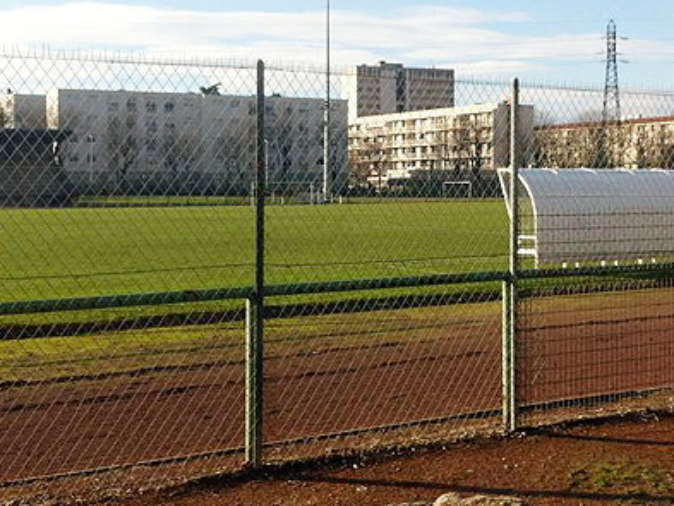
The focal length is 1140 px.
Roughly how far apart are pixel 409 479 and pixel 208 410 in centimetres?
264

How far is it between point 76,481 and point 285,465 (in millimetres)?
1276

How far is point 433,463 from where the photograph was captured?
743 cm

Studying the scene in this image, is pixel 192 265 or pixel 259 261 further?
pixel 192 265

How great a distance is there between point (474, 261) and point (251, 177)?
16.3 meters

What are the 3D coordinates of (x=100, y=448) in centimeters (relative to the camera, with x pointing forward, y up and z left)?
(808, -136, 164)

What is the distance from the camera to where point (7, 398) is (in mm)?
9829

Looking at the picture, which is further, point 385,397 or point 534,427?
point 385,397

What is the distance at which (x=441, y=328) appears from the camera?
45.4 ft

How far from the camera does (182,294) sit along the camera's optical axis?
7010 mm

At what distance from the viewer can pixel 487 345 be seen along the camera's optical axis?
1237 cm

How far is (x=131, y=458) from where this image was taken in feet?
25.7

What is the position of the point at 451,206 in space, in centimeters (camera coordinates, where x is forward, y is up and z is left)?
(957, 39, -96)

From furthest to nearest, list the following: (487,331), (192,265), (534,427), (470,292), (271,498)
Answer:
(192,265)
(470,292)
(487,331)
(534,427)
(271,498)

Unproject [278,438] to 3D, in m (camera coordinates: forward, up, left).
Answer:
(8.33, -1.34, 0.42)

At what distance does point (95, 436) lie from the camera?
27.6 feet

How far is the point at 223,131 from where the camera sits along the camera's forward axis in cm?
713

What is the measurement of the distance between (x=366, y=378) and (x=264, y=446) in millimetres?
3193

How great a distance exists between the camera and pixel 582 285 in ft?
57.1

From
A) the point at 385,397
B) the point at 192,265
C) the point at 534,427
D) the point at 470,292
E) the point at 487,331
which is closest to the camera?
the point at 534,427

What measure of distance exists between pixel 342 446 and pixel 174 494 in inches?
55.4

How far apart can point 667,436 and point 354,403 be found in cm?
263

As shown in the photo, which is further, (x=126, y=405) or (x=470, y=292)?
(x=470, y=292)
